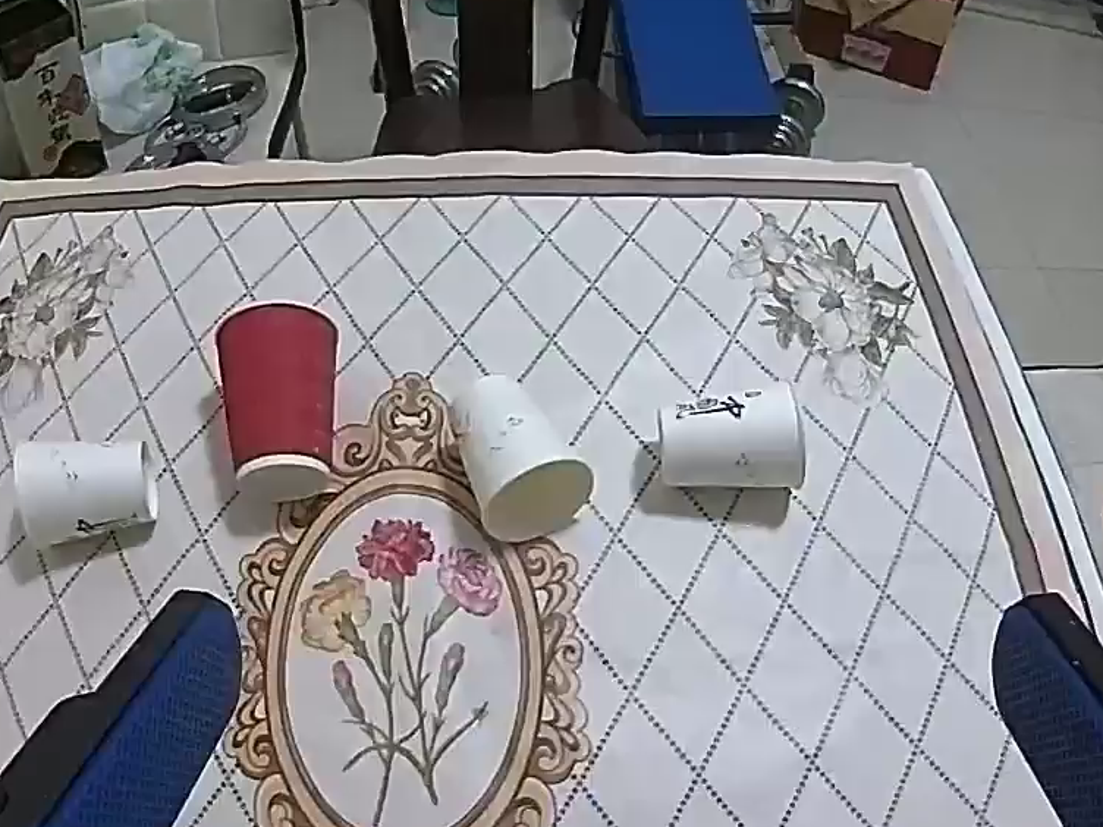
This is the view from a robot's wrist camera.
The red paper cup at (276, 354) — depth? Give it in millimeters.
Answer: Its depth is about 561 mm.
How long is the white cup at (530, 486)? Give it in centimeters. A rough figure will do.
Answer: About 10 cm, I think.
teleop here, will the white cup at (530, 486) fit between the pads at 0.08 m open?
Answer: Yes
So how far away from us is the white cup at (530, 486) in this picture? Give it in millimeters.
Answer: 536 mm or so.
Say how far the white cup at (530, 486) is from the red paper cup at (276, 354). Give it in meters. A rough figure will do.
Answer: Straight line: 0.19 m.
